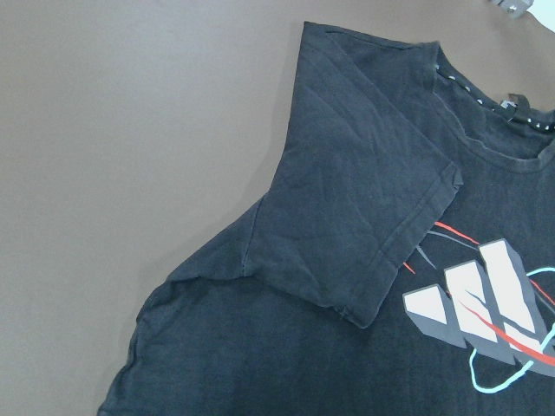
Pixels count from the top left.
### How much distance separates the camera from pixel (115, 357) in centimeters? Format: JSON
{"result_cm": 23.9}

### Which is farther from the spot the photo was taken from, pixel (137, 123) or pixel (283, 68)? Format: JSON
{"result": "pixel (283, 68)"}

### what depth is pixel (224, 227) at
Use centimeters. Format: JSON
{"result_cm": 28.9}

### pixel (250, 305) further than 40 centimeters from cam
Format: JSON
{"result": false}

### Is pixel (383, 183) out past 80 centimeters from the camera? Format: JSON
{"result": false}

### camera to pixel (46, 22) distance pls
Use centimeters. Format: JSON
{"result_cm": 30.4}

